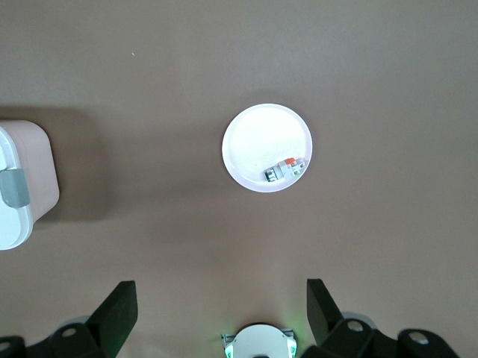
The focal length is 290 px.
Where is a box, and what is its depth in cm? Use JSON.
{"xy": [33, 171], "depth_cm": 53.0}
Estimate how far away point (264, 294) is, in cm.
71.8
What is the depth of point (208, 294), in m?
0.72
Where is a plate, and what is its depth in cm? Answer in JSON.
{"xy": [255, 135], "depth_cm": 59.7}
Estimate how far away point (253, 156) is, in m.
0.61
